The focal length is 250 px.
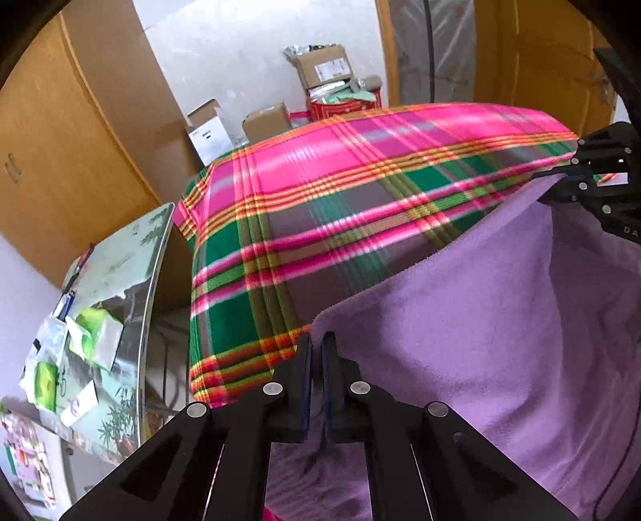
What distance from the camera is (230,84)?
77.6 cm

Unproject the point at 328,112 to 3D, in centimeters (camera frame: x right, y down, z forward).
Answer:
(3.5, -60.1, 76.7)

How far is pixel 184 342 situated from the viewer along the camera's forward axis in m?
0.868

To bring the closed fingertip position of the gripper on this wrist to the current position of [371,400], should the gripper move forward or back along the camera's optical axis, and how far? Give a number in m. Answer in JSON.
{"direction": "back", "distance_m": 0.062}

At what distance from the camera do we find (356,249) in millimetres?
180

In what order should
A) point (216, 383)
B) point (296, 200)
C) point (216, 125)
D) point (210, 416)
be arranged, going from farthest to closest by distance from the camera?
point (216, 125) > point (296, 200) > point (216, 383) > point (210, 416)

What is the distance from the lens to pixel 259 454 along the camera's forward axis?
0.049 meters

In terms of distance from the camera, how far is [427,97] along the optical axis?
1.190 m

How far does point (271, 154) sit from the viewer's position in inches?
11.05

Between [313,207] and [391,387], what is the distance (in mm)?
157

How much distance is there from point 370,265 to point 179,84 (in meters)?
1.162

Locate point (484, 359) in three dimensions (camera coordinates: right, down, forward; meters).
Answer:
(0.092, 0.047, 0.110)

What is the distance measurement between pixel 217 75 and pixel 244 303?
1.100m

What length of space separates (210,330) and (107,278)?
0.529 m

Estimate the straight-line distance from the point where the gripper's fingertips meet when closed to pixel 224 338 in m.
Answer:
0.067

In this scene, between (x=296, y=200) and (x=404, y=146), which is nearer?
(x=296, y=200)

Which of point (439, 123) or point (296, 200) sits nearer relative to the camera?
point (296, 200)

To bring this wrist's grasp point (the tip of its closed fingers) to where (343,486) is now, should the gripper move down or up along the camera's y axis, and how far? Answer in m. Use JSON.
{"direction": "down", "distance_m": 0.076}

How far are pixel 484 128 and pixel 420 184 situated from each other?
0.212 metres

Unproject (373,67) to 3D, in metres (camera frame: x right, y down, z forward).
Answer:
(0.247, -0.946, 0.806)

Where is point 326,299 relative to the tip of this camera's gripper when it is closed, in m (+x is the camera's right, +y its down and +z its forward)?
(0.005, -0.019, 0.031)

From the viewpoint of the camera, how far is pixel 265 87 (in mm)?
827

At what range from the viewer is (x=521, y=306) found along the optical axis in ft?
0.382

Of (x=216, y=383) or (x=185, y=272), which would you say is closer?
(x=216, y=383)

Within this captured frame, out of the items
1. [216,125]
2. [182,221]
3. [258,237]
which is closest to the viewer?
[258,237]

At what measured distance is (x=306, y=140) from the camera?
0.945ft

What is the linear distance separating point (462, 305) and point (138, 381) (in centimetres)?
43.0
